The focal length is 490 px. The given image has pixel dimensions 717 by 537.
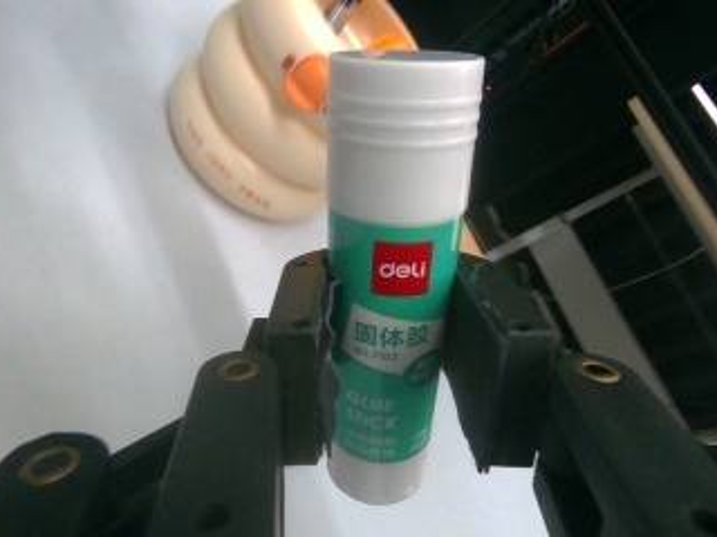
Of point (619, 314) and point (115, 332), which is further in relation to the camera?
point (619, 314)

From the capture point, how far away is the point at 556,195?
169.9 centimetres

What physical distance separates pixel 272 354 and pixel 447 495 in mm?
231

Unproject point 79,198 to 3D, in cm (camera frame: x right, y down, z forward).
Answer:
(-11.1, -2.8, 18.8)

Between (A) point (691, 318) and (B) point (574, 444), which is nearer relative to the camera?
(B) point (574, 444)

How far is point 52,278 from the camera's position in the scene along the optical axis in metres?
0.17

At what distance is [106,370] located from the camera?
16.8 cm

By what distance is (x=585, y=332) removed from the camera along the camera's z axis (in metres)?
1.62

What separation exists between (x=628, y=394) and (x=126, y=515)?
0.07 m

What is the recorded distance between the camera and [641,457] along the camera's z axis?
5.4 cm

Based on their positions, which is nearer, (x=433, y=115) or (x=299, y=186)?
(x=433, y=115)

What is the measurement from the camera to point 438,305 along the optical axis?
0.295ft

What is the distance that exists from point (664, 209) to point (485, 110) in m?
0.82

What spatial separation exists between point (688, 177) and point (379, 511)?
3.369 feet

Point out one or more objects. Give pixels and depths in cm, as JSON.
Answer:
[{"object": "green-and-white glue stick", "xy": [399, 269], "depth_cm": 8.4}]

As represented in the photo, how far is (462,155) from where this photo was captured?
0.260ft

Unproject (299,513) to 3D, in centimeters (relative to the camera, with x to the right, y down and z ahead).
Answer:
(-2.4, 10.0, 19.8)

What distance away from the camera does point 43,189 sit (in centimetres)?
18.0
